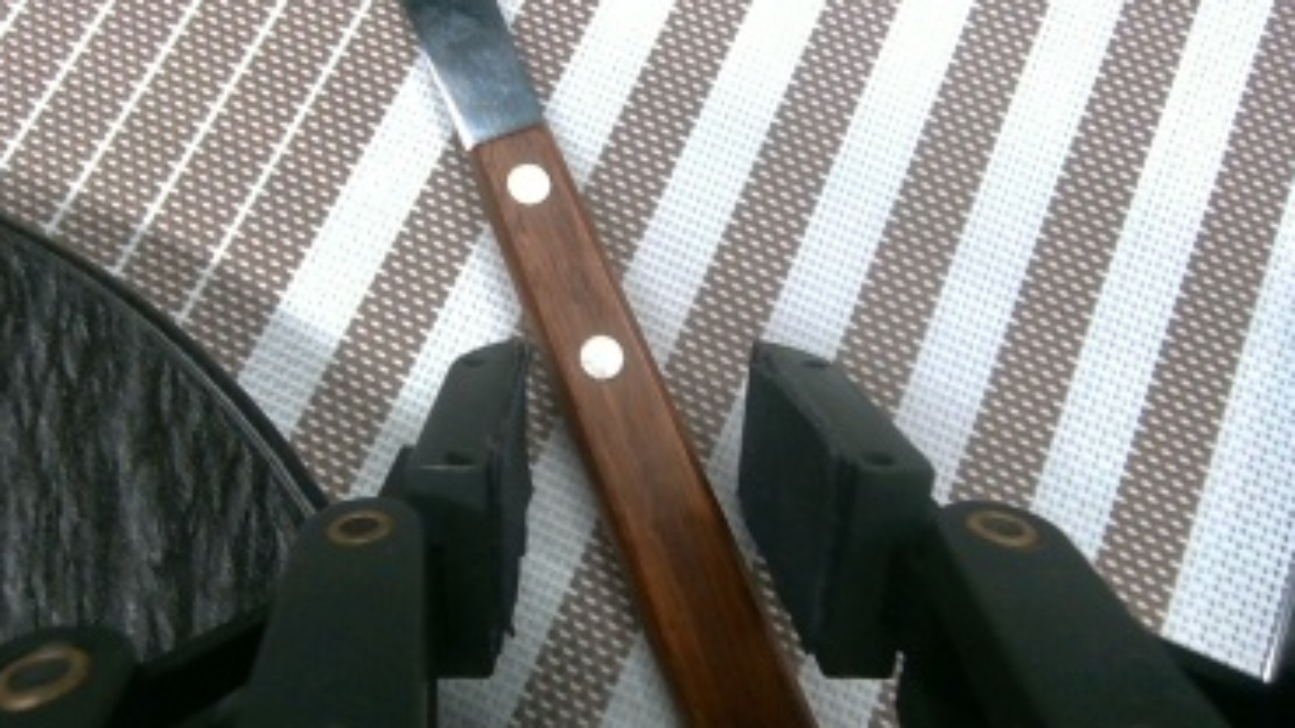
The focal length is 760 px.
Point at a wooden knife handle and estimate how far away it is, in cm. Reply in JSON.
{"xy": [733, 687], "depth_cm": 8.6}
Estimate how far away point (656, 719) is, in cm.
10.4
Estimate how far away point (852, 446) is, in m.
0.075
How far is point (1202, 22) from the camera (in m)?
0.126
